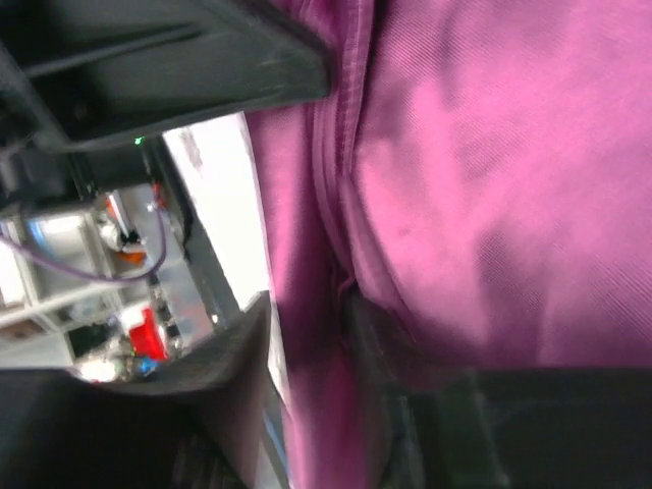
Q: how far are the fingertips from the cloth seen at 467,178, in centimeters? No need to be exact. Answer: About 8 cm
